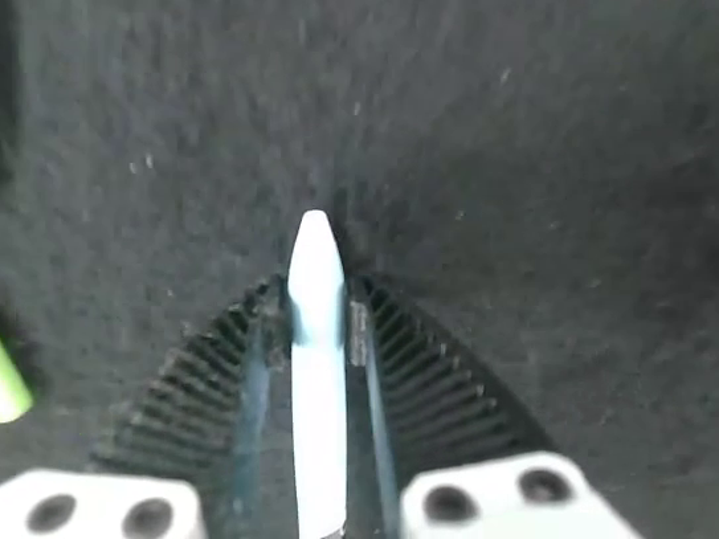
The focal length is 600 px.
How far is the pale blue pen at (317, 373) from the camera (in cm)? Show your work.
Actual span ≈ 1.2 cm
Edge pixels: (291, 374), (344, 373)
Span in the image = √((344 − 291)² + (374 − 373)²) = 53 px
Depth = focal length × actual span ÷ span in the image = 600 × 1.2 ÷ 53 = 13.6 cm
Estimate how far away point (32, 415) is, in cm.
15.9
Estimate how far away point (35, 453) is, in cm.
16.7
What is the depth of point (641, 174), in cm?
11.3
